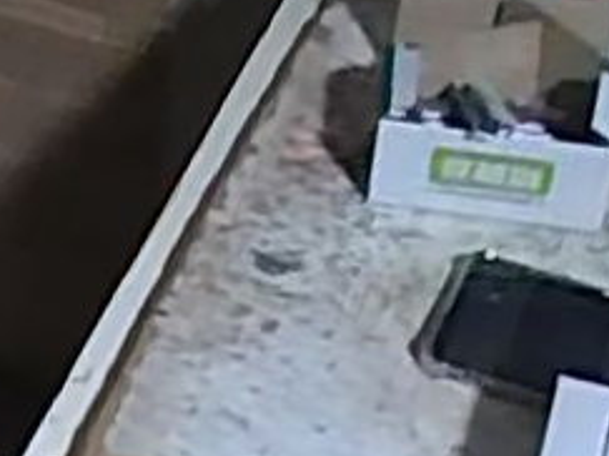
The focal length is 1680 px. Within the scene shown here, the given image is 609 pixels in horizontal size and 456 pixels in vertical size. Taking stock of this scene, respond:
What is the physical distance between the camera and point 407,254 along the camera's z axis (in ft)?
2.618

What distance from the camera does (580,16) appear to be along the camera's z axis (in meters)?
0.898

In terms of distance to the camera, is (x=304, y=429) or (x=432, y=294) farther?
(x=432, y=294)

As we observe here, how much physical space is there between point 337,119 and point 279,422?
0.689 ft

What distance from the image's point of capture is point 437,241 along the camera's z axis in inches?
31.62

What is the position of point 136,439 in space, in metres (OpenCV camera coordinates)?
(-0.070, 0.089, 0.700)

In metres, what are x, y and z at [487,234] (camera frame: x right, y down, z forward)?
(0.085, 0.003, 0.805)

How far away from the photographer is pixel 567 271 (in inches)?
31.64

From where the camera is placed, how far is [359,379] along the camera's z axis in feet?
2.419

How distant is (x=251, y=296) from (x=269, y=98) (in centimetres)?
16.7

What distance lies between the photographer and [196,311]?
75.7cm

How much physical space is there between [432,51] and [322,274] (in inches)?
5.60

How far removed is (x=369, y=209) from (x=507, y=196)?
2.53 inches

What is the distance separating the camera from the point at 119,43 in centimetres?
143.7

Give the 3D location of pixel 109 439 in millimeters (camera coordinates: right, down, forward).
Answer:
(-80, 87, 688)

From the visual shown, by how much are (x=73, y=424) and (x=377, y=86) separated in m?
0.253

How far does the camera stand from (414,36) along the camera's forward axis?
0.860 meters

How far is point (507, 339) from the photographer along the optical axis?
0.746m
